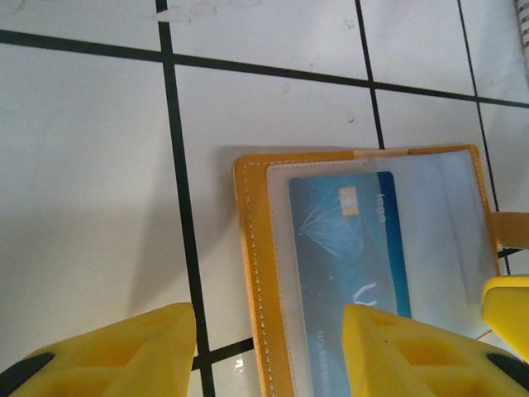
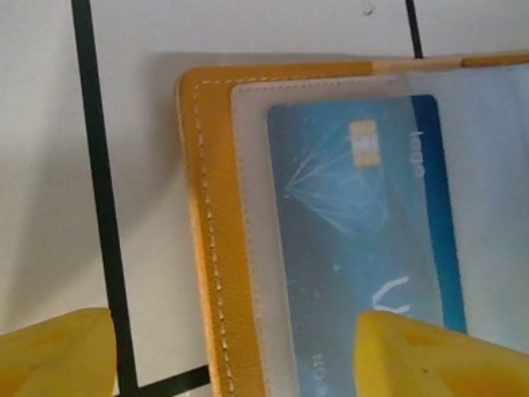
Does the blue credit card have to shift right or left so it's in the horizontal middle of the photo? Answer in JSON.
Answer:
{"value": "left"}
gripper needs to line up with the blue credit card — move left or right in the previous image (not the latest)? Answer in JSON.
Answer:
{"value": "right"}
